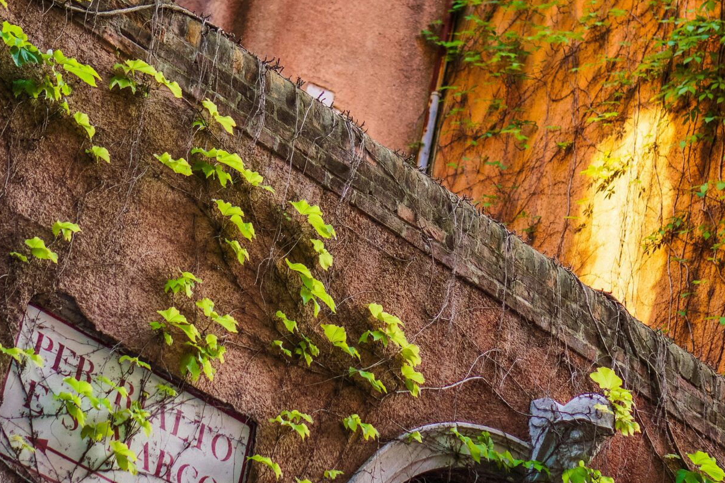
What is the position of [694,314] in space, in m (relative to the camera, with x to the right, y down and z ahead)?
(1.80, 0.40, 8.67)

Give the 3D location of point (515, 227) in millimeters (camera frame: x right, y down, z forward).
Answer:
(961, -85, 10025)

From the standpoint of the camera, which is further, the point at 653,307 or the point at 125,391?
the point at 653,307

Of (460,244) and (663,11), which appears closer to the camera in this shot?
(460,244)

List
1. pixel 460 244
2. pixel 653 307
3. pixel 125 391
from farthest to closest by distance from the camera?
pixel 653 307
pixel 460 244
pixel 125 391

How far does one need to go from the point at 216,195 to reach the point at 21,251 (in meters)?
0.81

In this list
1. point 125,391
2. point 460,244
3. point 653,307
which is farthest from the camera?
point 653,307

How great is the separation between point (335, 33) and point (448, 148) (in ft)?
3.55

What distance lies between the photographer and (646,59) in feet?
31.5

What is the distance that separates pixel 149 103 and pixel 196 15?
404 millimetres

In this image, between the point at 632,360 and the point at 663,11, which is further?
the point at 663,11

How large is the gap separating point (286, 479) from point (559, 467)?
3.84ft

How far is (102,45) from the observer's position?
542cm

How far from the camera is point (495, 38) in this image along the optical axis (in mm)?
10780

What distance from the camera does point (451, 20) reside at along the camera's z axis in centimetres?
1120

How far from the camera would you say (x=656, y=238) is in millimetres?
9012

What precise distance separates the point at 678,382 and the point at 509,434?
0.98 metres

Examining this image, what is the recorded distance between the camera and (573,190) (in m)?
9.74

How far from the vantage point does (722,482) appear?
6.50 m

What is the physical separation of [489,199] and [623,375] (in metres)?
3.90

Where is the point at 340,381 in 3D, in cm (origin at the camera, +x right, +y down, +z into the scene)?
(-8, 50, 568)

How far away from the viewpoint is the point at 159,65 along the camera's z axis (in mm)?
5536

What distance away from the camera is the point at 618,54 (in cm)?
985
